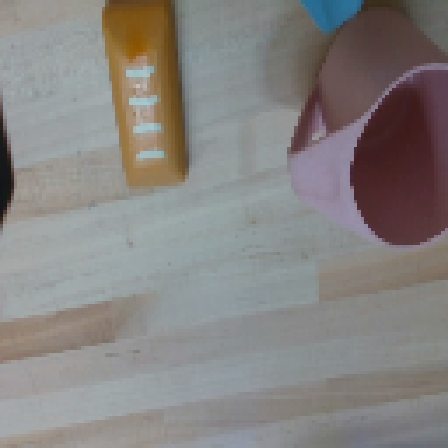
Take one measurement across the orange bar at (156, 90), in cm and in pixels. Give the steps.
Real size ~ 4.4 cm
Edge pixels: (114, 95), (180, 88)
Size in pixels = sqrt((180 - 114)**2 + (95 - 88)**2) = 66 px
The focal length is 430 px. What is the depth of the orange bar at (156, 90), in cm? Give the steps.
Depth = focal length * real size / size in pixels = 430 * 4.4 / 66 = 28.7 cm
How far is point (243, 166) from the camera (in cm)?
33.5
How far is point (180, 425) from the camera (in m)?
0.438
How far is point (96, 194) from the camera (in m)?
0.342
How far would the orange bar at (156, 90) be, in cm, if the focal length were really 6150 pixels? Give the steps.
Depth = focal length * real size / size in pixels = 6150 * 4.4 / 66 = 410.0 cm
